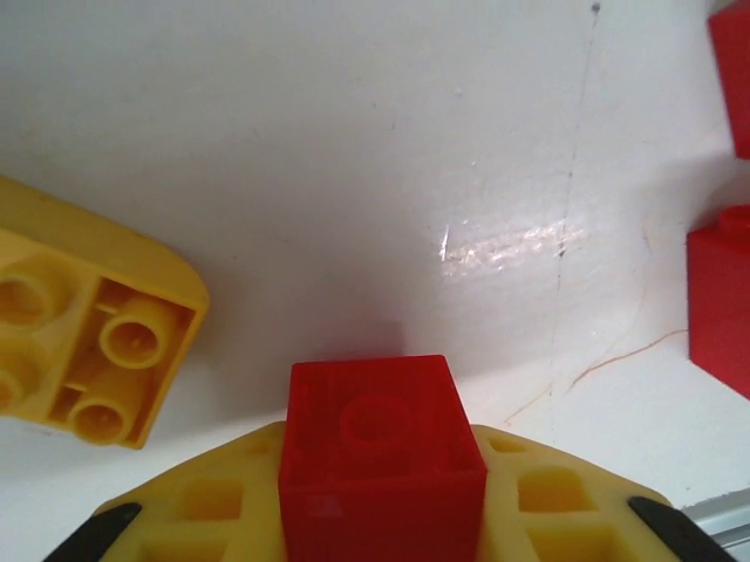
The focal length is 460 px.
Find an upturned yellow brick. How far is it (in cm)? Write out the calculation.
Pixel: (82, 340)
Edges: (31, 421), (112, 223)
Size in the image = sqrt((112 - 31)**2 + (421 - 223)**2) = 214 px
True size ~ 3.5 cm
Depth = focal length * true size / size in the image = 460 * 3.5 / 214 = 7.5 cm
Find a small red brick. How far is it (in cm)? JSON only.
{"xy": [376, 403], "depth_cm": 8.2}
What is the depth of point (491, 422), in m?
0.119
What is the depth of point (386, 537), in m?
0.069
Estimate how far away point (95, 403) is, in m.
0.072
